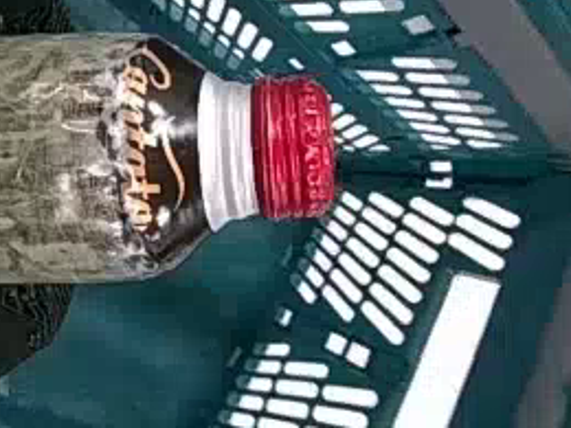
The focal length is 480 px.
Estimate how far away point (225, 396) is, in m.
0.373
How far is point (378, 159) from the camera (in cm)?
37.5
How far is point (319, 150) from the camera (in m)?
0.129
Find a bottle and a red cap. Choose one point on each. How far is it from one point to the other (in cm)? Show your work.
Bottle: at (51, 187), depth ≈ 11.8 cm
Red cap: at (290, 113), depth ≈ 12.8 cm
Gap in the image plane ≈ 6.3 cm
Depth gap = 12.8 - 11.8 = 1.0 cm
Straight-line distance = √(gap in the image plane² + depth gap²) = √(6.3² + 1.0²) = 6.4 cm
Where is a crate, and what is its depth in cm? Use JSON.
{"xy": [431, 310], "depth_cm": 28.0}
